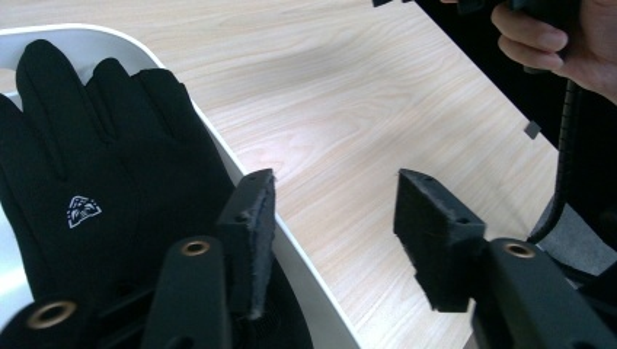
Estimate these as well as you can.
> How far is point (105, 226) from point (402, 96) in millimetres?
387
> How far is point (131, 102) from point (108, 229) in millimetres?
62
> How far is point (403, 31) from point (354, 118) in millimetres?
244
